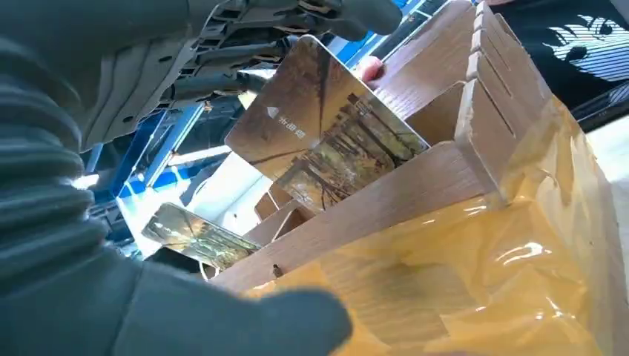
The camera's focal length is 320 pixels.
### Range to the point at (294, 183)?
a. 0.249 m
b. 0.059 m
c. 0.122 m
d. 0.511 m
c

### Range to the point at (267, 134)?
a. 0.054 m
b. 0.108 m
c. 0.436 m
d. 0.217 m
b

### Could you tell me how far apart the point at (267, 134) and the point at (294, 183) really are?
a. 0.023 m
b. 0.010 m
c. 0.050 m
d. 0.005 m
a

